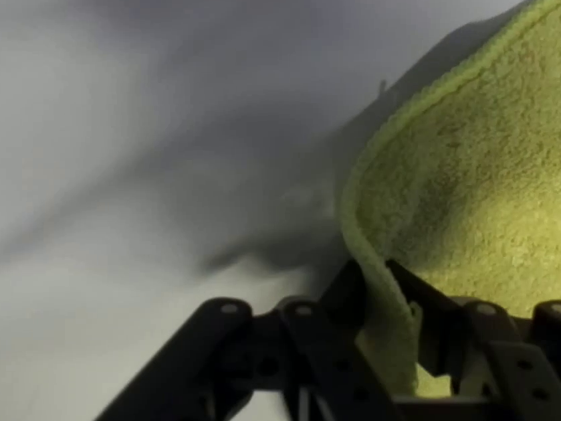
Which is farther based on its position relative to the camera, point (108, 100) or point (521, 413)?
point (108, 100)

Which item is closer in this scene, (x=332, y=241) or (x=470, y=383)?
(x=470, y=383)

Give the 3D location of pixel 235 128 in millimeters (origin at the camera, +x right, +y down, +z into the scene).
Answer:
(-13, -24, 146)

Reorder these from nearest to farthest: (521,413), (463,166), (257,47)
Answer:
(521,413) < (257,47) < (463,166)

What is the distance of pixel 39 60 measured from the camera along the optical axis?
0.435ft

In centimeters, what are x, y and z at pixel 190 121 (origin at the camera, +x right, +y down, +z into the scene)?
(-2.6, -2.6, 14.3)

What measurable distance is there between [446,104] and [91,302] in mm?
131

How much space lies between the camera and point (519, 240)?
170 mm

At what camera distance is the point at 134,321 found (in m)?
0.168

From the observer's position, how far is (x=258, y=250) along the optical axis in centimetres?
16.3

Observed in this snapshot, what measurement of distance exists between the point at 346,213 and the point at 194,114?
0.055 meters

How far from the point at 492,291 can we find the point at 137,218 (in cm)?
12.5

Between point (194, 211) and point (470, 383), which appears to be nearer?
point (470, 383)

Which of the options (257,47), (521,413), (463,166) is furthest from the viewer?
(463,166)

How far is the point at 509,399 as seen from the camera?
8.6 centimetres

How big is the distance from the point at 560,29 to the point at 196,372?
0.139m

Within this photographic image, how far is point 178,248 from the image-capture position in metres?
0.159

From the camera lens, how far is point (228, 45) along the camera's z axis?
13.6cm

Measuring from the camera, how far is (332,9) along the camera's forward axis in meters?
0.136

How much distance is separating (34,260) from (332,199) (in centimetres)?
9.7

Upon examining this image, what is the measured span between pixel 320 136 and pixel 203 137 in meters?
0.035

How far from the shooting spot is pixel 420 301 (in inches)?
5.22

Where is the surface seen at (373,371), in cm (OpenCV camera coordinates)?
(1.8, 3.1, 9.4)
